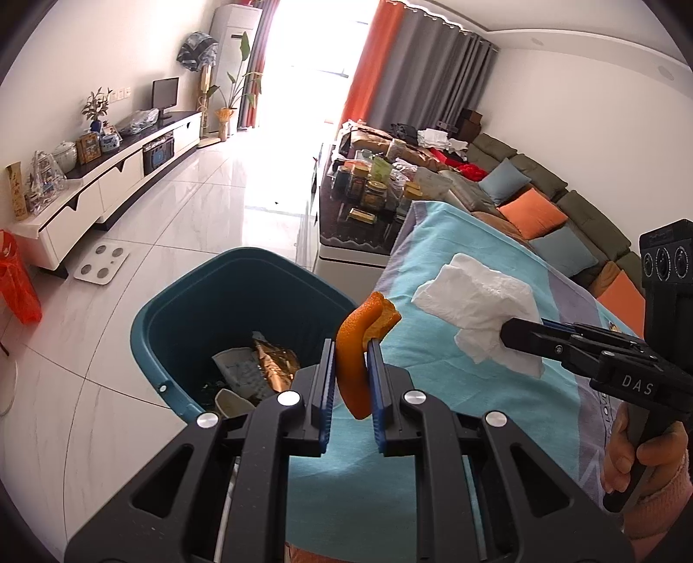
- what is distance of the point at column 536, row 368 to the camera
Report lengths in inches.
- 4.7 inches from the camera.
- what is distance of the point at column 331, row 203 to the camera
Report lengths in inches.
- 37.2 inches from the camera.
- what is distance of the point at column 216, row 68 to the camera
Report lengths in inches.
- 70.0 inches from the camera.
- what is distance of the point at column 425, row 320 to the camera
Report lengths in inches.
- 7.7 inches from the camera.
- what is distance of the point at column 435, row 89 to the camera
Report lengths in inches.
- 100.3 inches from the camera.
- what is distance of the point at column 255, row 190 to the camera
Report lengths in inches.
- 66.4 inches from the camera.
